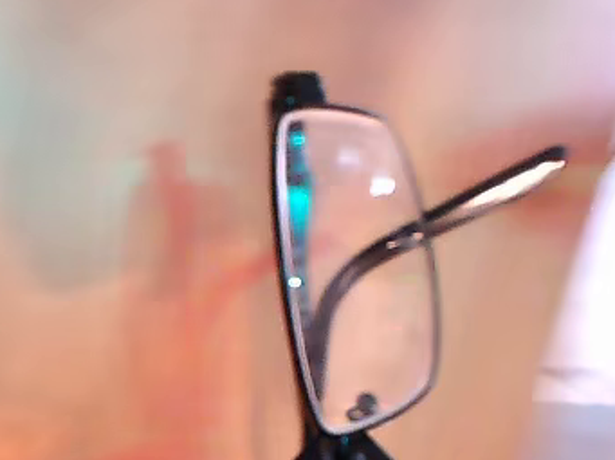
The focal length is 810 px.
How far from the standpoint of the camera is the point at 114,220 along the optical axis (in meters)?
0.170

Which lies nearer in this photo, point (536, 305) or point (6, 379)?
point (6, 379)

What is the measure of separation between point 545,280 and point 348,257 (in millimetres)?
134

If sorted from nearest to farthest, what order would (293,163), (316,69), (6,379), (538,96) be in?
(293,163), (6,379), (316,69), (538,96)

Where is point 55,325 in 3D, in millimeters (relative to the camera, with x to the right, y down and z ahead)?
(-50, 19, 163)

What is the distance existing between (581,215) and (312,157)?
0.152 meters

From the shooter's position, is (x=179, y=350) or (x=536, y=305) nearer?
(x=179, y=350)

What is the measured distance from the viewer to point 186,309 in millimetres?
179

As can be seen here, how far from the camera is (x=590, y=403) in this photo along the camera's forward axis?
0.853ft

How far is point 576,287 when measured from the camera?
25.6cm

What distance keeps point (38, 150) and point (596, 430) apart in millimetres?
194

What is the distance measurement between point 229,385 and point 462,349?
74mm

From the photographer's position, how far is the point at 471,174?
8.98 inches

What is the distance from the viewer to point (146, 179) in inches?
6.86

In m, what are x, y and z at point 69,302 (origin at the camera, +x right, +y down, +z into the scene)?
(-0.048, 0.015, 0.164)

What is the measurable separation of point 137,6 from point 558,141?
135 mm

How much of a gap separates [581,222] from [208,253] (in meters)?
0.130

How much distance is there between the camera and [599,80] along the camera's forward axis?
0.259 metres

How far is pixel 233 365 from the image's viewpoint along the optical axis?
0.608ft

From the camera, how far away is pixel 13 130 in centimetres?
15.9

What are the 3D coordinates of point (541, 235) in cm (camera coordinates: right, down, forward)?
(7.0, 0.2, 24.5)

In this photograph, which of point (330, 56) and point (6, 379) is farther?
point (330, 56)

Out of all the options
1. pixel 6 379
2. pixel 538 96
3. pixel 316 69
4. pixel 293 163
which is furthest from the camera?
pixel 538 96
